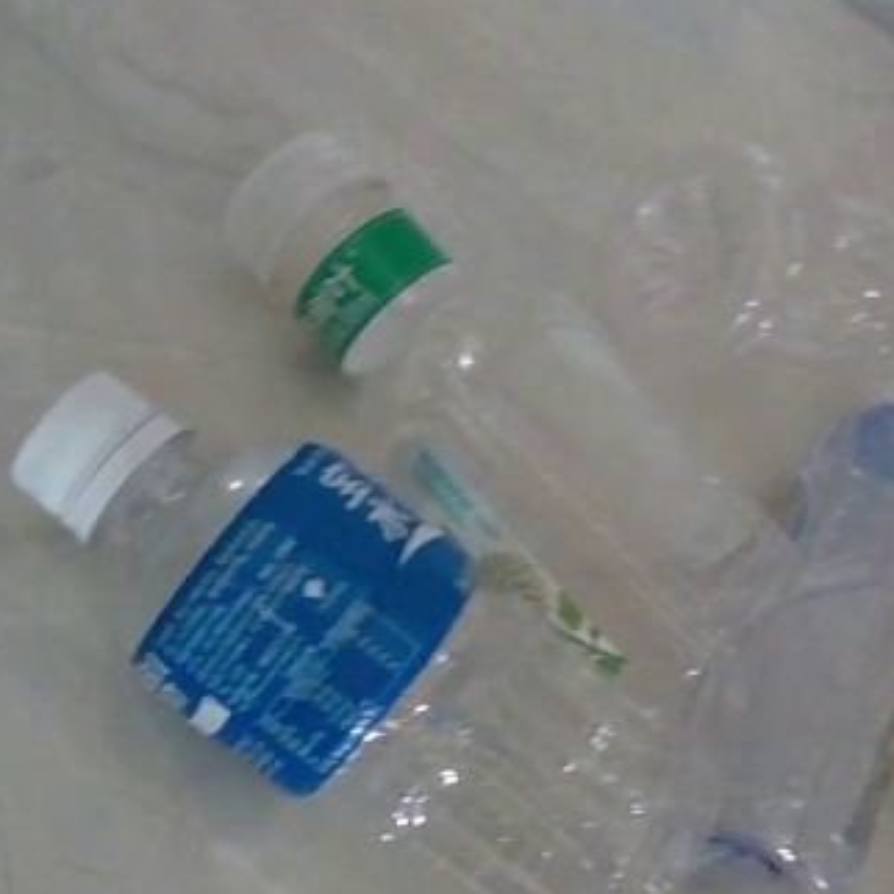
- Estimate how far from the lens the green label at 387,254 is.
1) 52 cm
2) 26 cm
3) 104 cm
- 2) 26 cm
- Estimate how far from the lens the white-capped bottle at 290,606 is.
1) 6 cm
2) 12 cm
3) 4 cm
4) 21 cm
- 4) 21 cm
- What's larger, the white-capped bottle at 290,606 or the green label at 387,254?
1) the white-capped bottle
2) the green label
- 1) the white-capped bottle
- What's the minimum gripper opening that fits around the white-capped bottle at 290,606?
1) 6 cm
2) 13 cm
- 1) 6 cm
- Grasp planning: width of the green label at 387,254? A rough figure will do.
- 2 cm.
